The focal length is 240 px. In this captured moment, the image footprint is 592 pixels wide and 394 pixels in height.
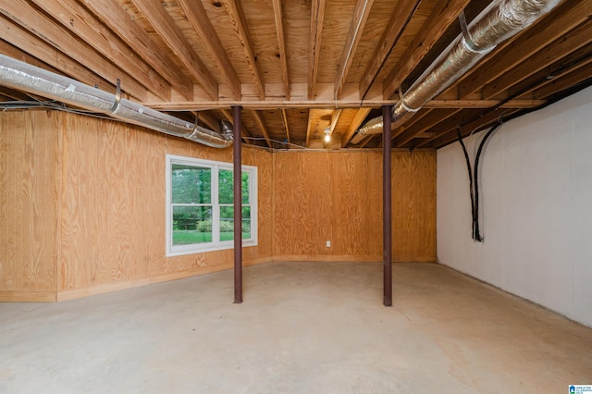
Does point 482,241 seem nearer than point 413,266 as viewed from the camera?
Yes

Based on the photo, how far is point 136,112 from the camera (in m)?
2.66

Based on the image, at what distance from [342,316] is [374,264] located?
249 cm

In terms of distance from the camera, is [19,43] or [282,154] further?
[282,154]

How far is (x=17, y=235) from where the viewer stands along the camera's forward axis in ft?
9.82

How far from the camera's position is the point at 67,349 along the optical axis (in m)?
2.01

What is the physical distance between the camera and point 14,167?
301 centimetres

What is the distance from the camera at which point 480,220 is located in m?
3.84

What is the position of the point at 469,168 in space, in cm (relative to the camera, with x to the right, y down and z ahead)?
(288, -47, 399)

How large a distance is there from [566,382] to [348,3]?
306 centimetres

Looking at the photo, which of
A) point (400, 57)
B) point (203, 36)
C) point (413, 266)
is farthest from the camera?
point (413, 266)

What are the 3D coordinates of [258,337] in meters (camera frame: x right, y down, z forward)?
(-0.34, 1.27, 2.19)

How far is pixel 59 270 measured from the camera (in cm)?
301

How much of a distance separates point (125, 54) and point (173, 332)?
262cm

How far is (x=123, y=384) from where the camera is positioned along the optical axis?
1.62 metres

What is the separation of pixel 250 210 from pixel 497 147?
4.23m

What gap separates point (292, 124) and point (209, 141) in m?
1.49

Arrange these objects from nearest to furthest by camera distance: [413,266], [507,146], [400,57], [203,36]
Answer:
[203,36]
[400,57]
[507,146]
[413,266]

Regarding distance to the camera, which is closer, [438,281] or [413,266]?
[438,281]

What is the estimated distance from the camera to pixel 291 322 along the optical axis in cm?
246

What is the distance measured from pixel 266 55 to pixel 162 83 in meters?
1.29

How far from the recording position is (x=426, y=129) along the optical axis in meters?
4.03

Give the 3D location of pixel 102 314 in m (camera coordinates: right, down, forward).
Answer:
(-2.11, 1.28, 2.62)
